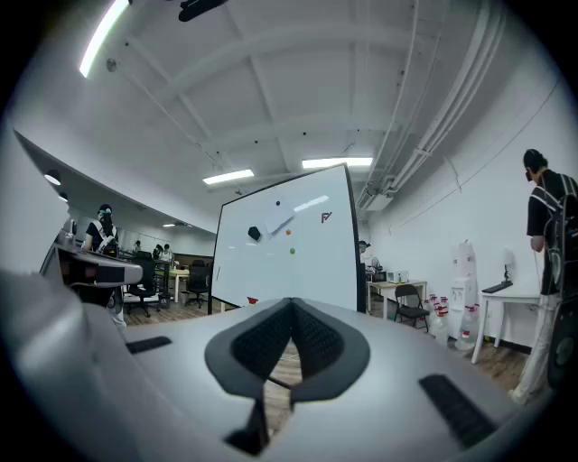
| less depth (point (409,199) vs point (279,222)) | Point (279,222) |
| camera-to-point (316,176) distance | 0.83m |
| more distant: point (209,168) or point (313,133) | Point (209,168) |
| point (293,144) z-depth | 2.97m |
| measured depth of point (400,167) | 2.65m |
